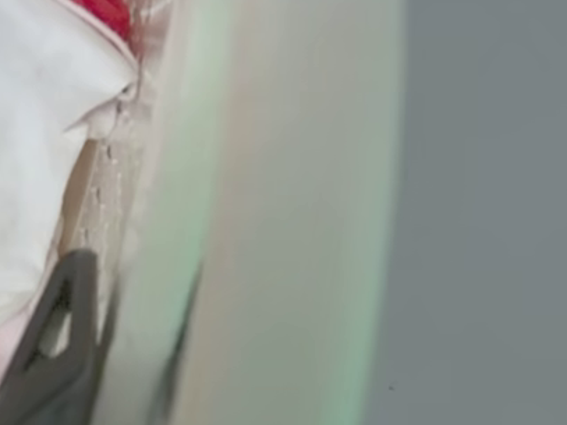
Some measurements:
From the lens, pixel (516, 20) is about 23 cm away.
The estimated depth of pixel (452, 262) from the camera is 24 cm.
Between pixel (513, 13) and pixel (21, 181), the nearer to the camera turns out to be pixel (21, 181).
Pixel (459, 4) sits 22 cm from the camera.
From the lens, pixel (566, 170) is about 24 cm away.
